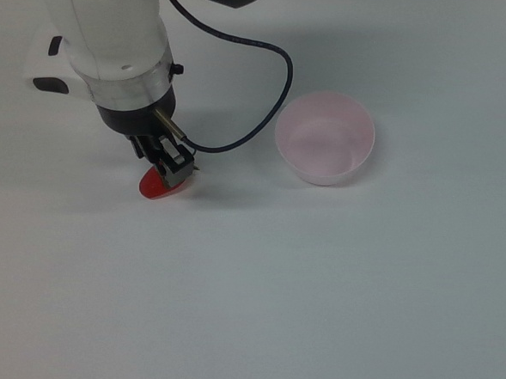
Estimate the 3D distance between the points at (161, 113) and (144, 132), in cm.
2.7
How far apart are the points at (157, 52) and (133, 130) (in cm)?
10.6
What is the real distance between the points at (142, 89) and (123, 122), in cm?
6.4
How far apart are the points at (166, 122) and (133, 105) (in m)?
0.066
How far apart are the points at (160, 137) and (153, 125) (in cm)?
2.5
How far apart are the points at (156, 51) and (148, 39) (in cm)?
2.2
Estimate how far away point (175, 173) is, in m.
0.778
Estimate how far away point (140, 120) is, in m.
0.729
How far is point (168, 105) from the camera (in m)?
0.744
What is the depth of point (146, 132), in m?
0.748
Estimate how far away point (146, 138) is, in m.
0.778
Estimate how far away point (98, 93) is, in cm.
67.8
